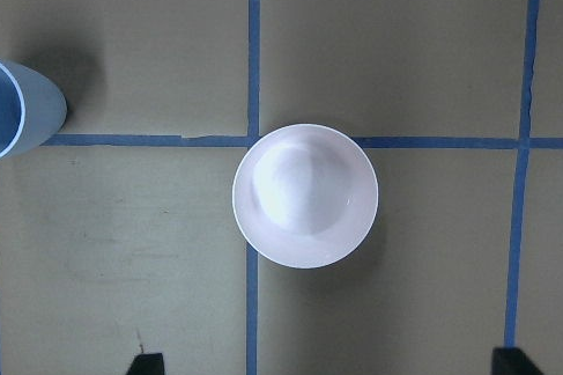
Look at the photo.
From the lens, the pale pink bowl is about 47.3 centimetres away.
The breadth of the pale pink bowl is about 12.0 centimetres.
